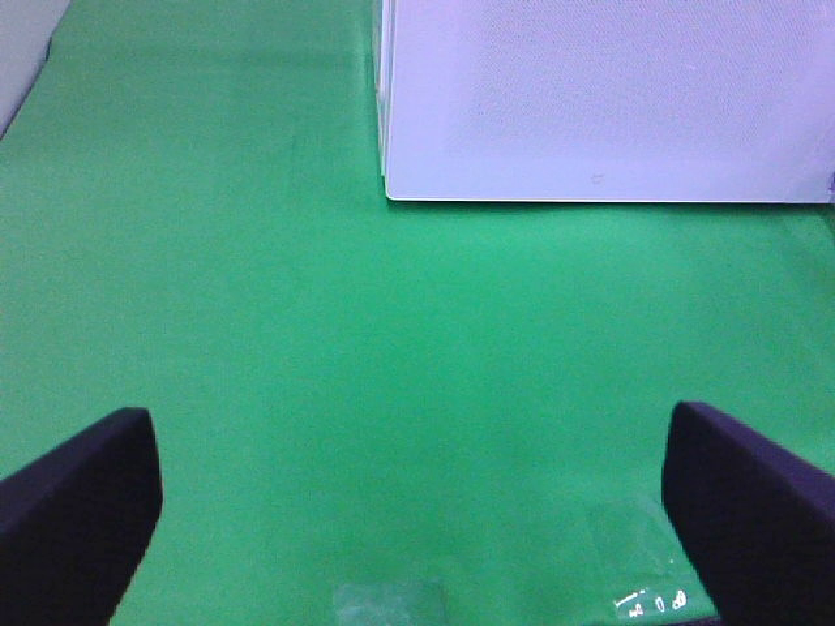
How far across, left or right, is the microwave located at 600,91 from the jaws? right by 13.5 cm
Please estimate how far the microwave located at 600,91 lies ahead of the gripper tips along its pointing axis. 36.6 cm
